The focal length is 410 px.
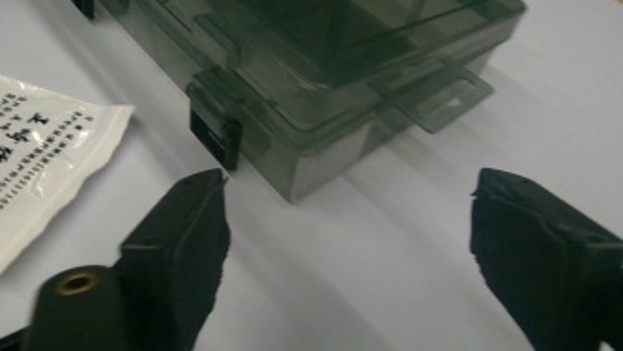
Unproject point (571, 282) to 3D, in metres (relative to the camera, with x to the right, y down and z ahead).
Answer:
(0.043, 0.018, 0.066)

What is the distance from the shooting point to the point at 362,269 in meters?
0.146

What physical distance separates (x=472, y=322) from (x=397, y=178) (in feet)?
0.204

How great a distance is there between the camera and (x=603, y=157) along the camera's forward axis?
0.200 m

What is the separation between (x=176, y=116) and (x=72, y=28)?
0.080 m

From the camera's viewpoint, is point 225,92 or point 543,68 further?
point 543,68

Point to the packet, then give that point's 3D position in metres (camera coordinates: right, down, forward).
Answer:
(2, 178), at (-0.111, 0.001, 0.146)

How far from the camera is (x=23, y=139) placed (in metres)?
0.157

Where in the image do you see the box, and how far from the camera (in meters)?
[292,49], 0.120 meters

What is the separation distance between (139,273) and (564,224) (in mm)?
72

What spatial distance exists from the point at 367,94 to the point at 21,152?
0.131 metres

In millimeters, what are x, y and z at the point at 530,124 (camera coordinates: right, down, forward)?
(112, -26, 207)

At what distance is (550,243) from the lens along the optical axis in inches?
2.74

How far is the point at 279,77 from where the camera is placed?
12.0 cm

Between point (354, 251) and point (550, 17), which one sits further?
point (550, 17)

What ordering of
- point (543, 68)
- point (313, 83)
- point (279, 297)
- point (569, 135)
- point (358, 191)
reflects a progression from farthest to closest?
point (543, 68) > point (569, 135) > point (358, 191) > point (279, 297) > point (313, 83)

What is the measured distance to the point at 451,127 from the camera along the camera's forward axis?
19.6 centimetres

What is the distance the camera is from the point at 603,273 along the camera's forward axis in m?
0.065

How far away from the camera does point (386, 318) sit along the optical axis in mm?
137
